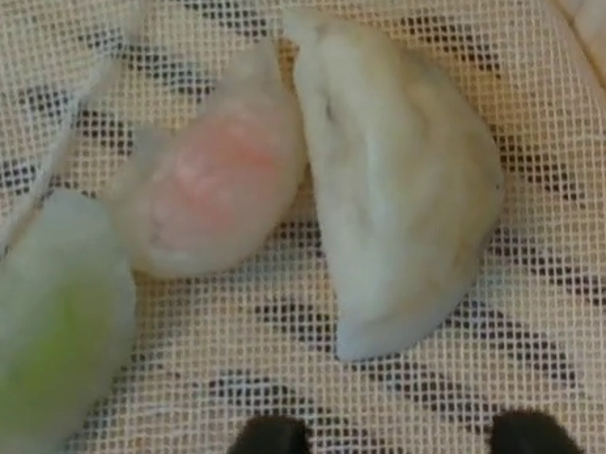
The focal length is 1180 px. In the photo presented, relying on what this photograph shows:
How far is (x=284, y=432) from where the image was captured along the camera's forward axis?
0.106m

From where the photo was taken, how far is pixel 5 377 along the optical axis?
0.187 meters

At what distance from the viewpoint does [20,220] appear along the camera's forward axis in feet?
0.650

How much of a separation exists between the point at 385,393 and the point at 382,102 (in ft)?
0.161

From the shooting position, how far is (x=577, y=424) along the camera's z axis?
19.6 cm

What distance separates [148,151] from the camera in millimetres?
199

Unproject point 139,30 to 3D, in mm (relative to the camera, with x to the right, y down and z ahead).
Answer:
(-28, -34, 206)

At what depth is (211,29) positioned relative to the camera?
0.208 meters

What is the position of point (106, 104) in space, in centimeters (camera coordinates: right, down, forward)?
(-3.3, -2.1, 20.3)

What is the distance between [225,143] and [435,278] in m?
0.040

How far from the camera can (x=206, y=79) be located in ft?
0.677

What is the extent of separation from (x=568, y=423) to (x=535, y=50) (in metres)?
0.064

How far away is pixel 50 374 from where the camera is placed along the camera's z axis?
0.188 meters

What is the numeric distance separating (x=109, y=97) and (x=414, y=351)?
6.7cm

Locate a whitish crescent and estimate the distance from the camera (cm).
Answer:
(403, 189), 18.4 cm
